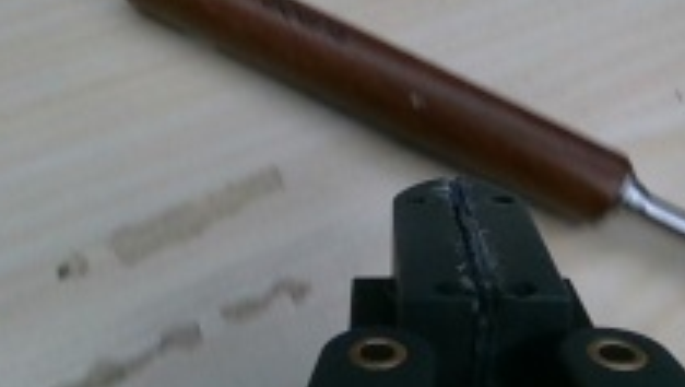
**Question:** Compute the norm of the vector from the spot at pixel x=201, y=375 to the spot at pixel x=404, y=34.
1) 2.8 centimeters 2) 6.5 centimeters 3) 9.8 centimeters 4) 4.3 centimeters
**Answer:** 3) 9.8 centimeters

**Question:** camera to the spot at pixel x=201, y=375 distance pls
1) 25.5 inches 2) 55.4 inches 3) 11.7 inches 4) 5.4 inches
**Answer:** 4) 5.4 inches

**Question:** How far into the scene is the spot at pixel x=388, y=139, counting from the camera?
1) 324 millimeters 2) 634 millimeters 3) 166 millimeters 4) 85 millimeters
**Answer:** 3) 166 millimeters

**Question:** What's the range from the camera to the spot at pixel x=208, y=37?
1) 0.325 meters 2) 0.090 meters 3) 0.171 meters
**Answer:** 3) 0.171 meters

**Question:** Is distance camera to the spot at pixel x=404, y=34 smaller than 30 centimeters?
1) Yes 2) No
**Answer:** 1) Yes

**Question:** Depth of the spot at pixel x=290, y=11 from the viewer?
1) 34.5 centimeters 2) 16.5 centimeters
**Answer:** 2) 16.5 centimeters

